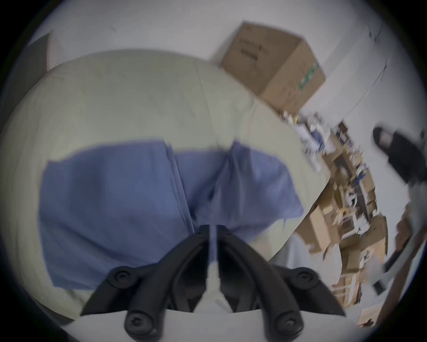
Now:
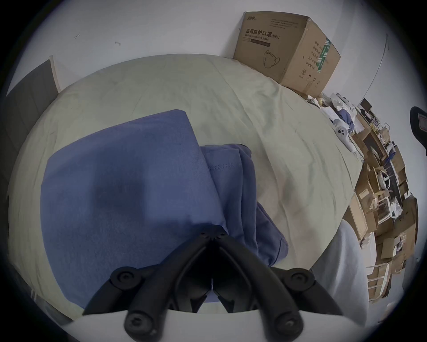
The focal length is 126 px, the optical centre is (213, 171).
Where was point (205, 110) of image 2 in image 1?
[176, 118]
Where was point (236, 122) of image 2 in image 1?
[203, 133]
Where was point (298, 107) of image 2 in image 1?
[268, 123]
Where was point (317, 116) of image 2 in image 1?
[286, 134]
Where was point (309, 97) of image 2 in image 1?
[285, 113]
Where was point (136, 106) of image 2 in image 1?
[113, 104]
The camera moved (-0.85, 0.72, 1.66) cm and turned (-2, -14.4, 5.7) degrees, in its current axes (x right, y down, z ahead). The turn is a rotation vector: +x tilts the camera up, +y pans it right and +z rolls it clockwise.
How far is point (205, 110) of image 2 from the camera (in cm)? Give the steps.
Same point in image 1: (176, 118)
Lens distortion: too large to triangulate
Depth by eye: about 21.4 cm
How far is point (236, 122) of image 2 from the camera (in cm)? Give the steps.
Same point in image 1: (203, 133)
Lens distortion: small
Corrected for the turn = (203, 133) rotated by (2, 14.4, -5.7) degrees = (231, 127)
Parallax in x = 231 - 236 = -5 px, too small to triangulate
Depth by eye: about 21.0 cm
